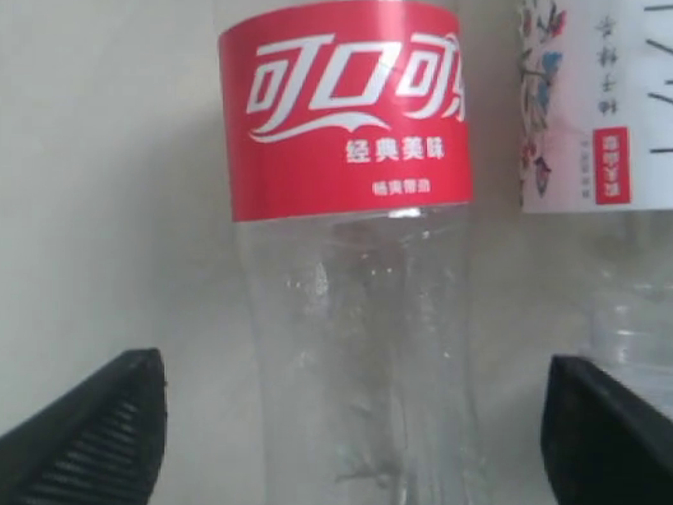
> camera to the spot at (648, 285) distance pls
~19.3cm
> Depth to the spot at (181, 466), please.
~20.1cm
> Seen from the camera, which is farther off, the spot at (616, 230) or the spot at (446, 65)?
the spot at (616, 230)
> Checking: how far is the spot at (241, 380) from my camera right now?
~19.9cm
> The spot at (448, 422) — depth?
~19.7cm
